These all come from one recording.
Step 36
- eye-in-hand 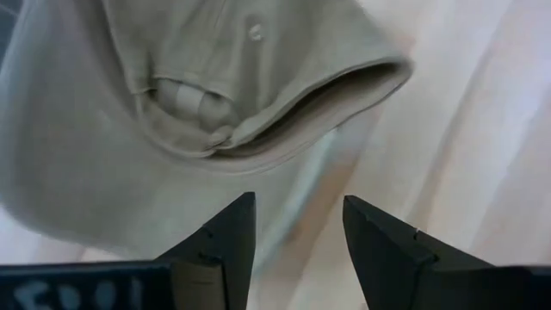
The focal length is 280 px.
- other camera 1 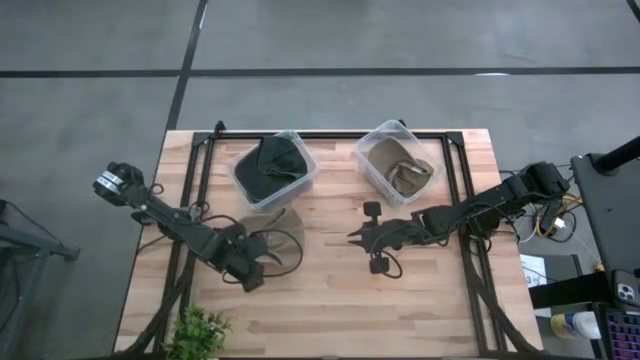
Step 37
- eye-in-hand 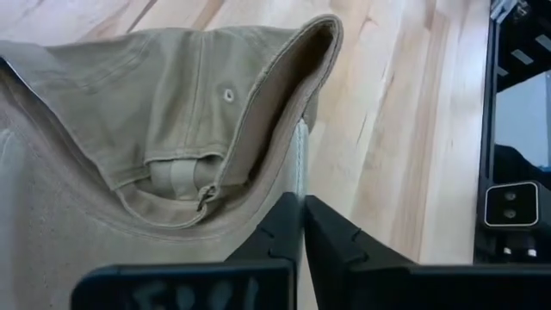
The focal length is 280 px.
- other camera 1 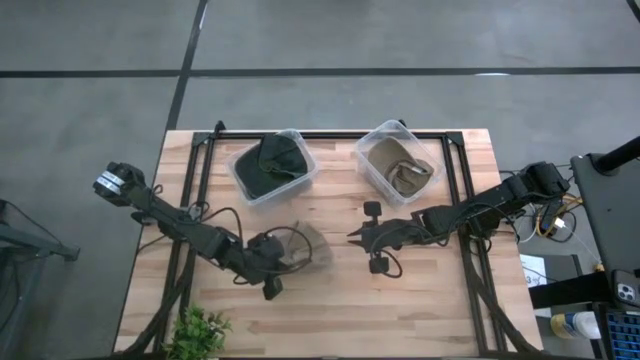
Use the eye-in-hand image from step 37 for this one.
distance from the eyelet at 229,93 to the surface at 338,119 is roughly 11.0 centimeters
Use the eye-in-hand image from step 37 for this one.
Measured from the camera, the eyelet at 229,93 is 19.5 centimeters away.
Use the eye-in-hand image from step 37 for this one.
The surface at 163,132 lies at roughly 18.3 centimeters from the camera.
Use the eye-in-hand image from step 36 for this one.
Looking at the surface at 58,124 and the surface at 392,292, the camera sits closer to the surface at 392,292.
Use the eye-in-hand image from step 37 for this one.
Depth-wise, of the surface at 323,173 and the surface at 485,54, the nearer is the surface at 323,173.
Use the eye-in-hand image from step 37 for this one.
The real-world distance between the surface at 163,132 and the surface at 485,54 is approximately 43.2 centimeters.
